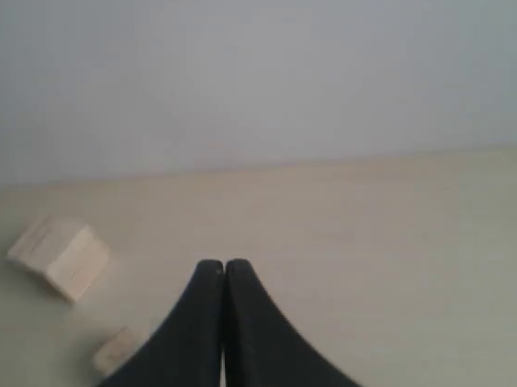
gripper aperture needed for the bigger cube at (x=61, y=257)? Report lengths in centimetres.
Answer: 10.7
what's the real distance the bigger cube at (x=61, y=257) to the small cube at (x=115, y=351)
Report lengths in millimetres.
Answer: 135
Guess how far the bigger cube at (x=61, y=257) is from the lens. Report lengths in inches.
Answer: 21.4
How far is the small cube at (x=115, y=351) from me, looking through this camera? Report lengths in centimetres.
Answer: 47.5
